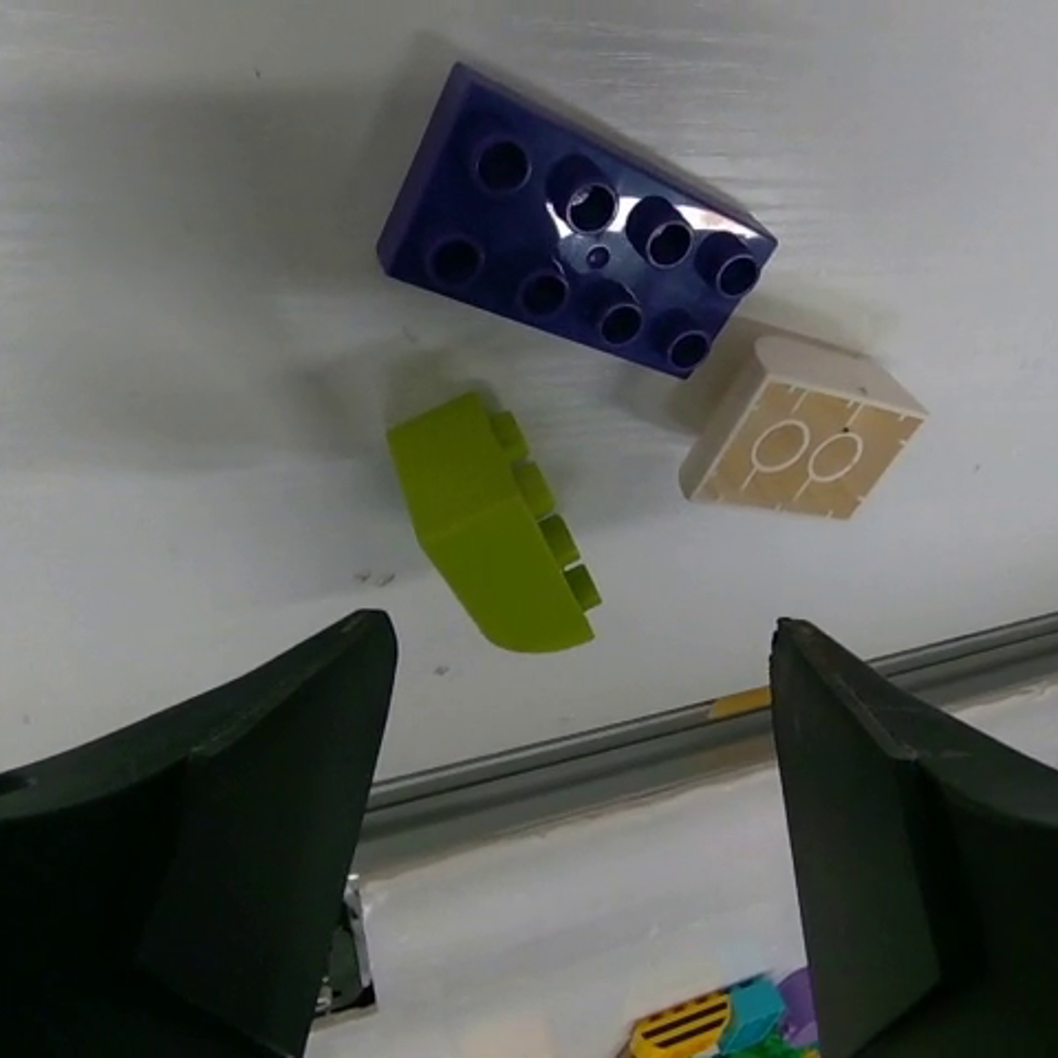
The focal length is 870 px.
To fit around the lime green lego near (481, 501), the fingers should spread 2.4 centimeters.
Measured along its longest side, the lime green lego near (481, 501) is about 5.3 centimeters.
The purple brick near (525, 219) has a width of 3.0 centimeters.
